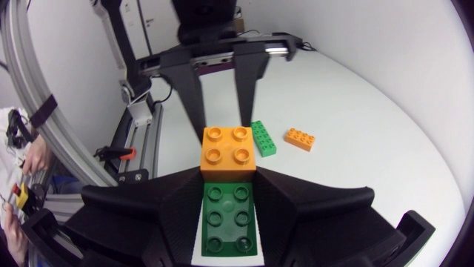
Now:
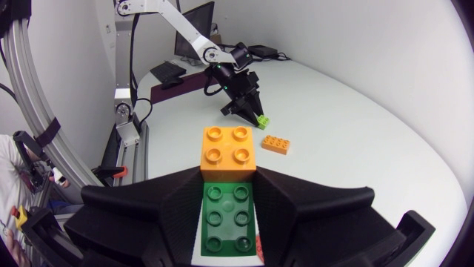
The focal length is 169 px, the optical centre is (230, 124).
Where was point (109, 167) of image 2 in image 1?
[117, 149]
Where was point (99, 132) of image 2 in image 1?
[112, 108]
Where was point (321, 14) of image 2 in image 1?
[351, 8]
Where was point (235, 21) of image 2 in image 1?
[259, 6]
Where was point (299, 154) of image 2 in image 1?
[322, 153]
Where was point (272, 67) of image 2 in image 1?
[297, 57]
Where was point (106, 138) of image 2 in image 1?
[120, 113]
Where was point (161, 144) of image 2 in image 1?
[174, 126]
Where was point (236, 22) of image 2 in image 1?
[260, 7]
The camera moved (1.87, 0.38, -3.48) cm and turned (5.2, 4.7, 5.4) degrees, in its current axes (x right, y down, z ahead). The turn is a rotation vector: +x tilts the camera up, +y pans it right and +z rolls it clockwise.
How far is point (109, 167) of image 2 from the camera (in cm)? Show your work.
Match in image 1: (117, 149)
Lens distortion: too large to triangulate
Estimated depth ≈ 31.8 cm
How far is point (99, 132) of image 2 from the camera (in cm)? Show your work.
Match in image 1: (112, 108)
Lens distortion: too large to triangulate
Estimated depth ≈ 159.9 cm
